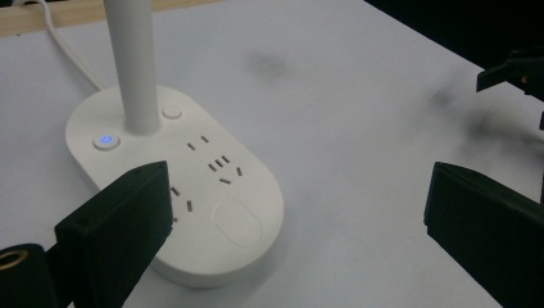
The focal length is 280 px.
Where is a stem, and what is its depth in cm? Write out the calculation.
Pixel: (136, 63)
Edge pixels: (117, 68), (154, 65)
Apparent size = sqrt((154 - 117)^2 + (68 - 65)^2) = 37 px
True size: about 2.1 cm
Depth = focal length * true size / apparent size = 280 * 2.1 / 37 = 15.9 cm
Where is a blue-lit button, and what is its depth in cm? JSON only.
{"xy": [105, 139], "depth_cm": 19.0}
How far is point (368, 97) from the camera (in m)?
0.37
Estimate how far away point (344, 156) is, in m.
0.29
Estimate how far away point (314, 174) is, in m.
0.26
